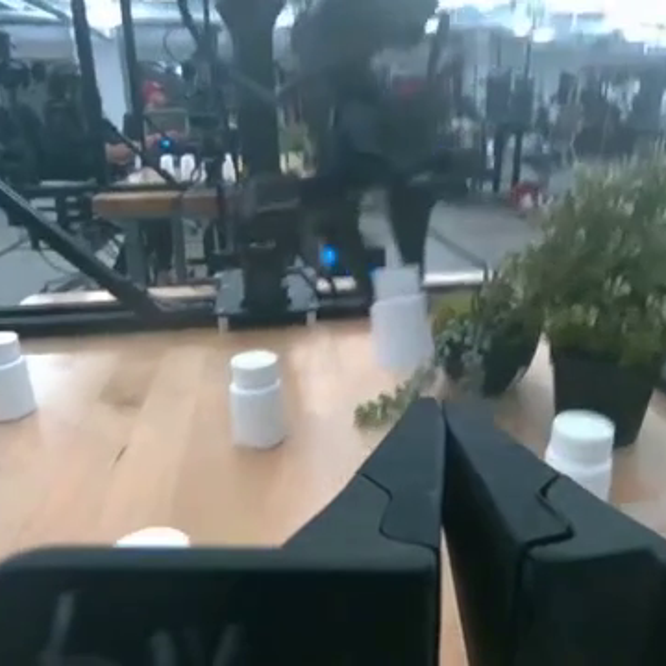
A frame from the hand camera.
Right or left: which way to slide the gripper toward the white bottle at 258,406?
left
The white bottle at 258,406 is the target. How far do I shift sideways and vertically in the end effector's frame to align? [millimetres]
101 to the left; 158 down
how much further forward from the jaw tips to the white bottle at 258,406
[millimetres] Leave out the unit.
316
